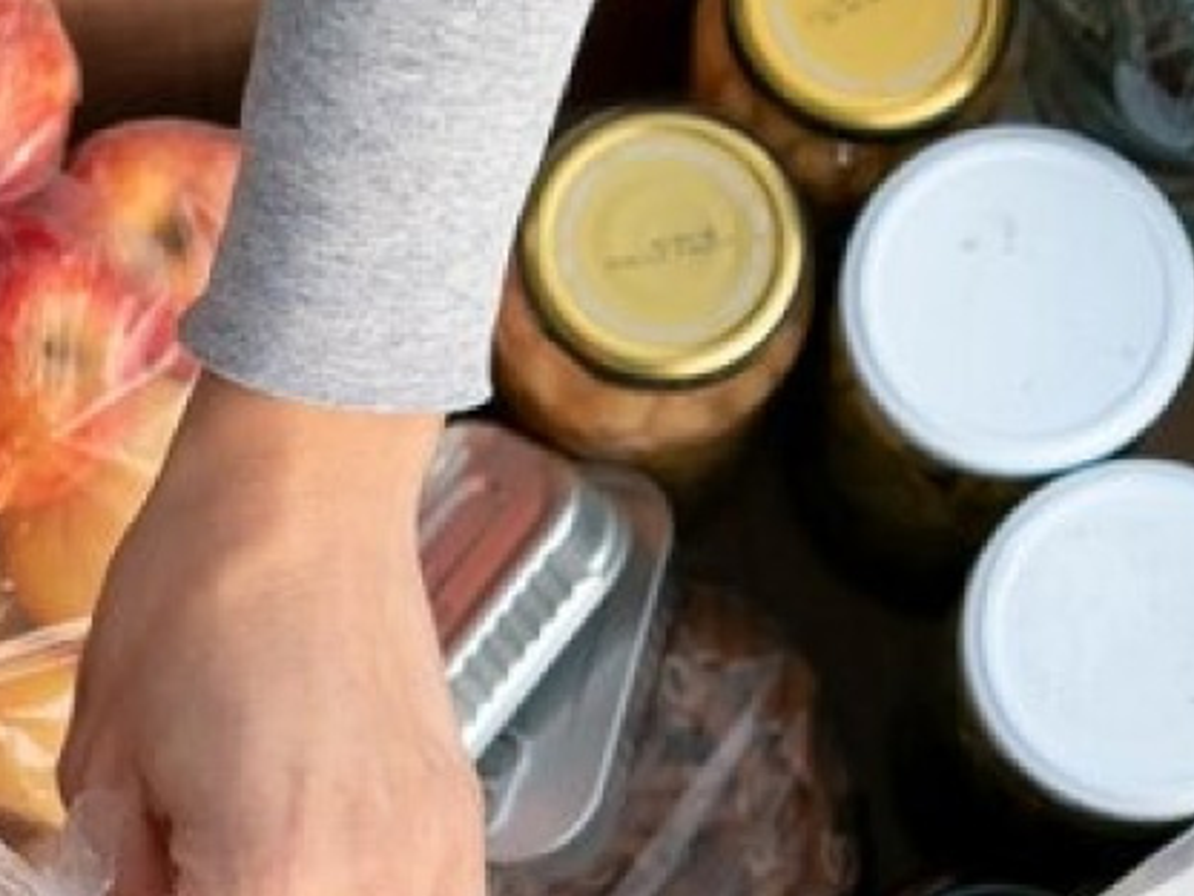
Input: Let's figure out how wide the jar with yellow lid at (x=655, y=294) is. Use centimeters.
Output: 8 centimeters.
Input: I'm about to grab the canned food jar at (x=991, y=343). How wide is it? Use centimeters.
Output: 8 centimeters.
